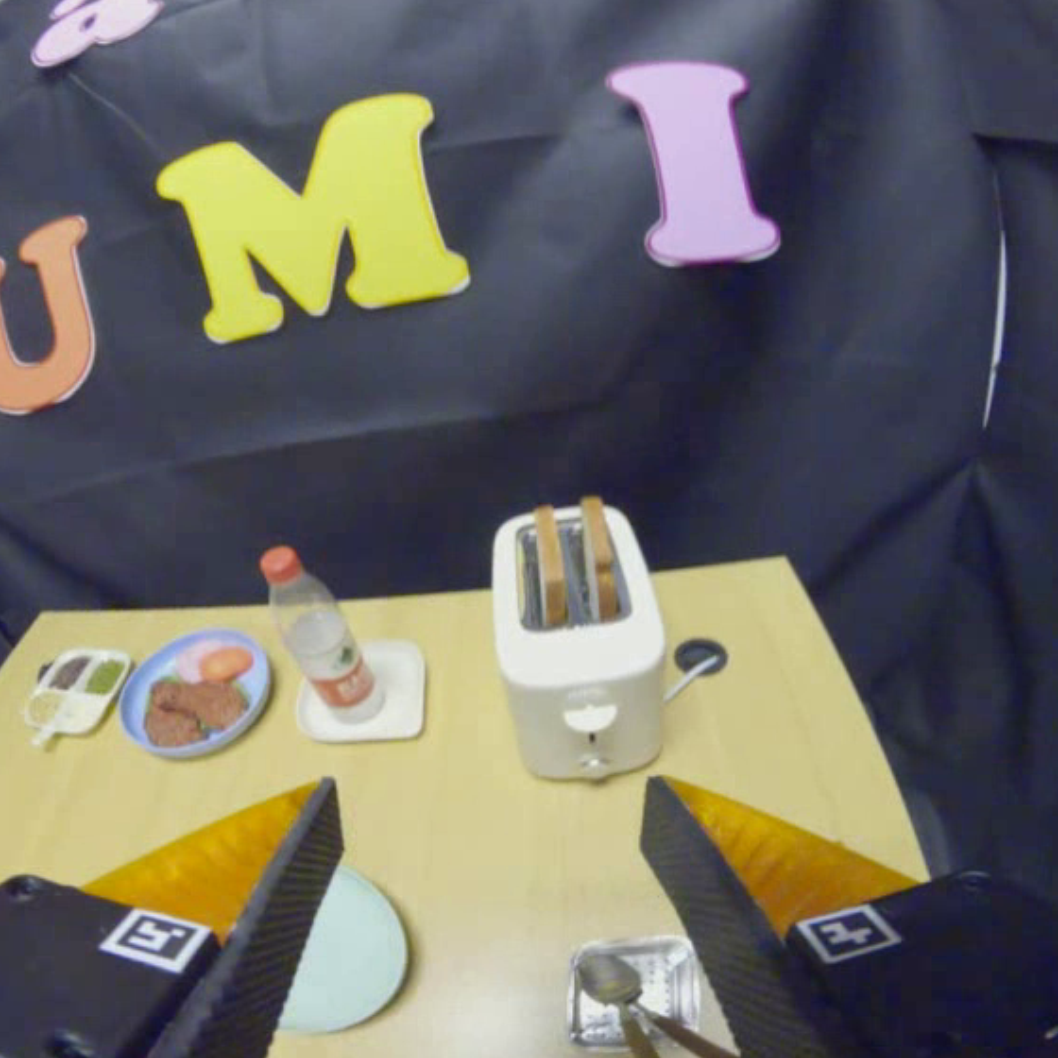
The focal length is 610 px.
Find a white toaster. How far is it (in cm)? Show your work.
Location: (577, 677)
Edges: (498, 658), (663, 625)
Apparent size = sqrt((663 - 498)^2 + (658 - 625)^2) = 168 px
Actual size: about 12.0 cm
Depth = focal length * actual size / apparent size = 610 * 12.0 / 168 = 43.6 cm
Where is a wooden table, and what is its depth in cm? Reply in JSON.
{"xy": [480, 896], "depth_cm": 39.6}
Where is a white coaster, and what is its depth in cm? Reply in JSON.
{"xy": [373, 701], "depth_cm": 57.9}
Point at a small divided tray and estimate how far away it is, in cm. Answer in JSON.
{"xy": [76, 692], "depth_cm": 61.6}
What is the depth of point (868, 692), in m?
0.908
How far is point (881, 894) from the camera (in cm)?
7.3
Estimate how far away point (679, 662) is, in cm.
58.0
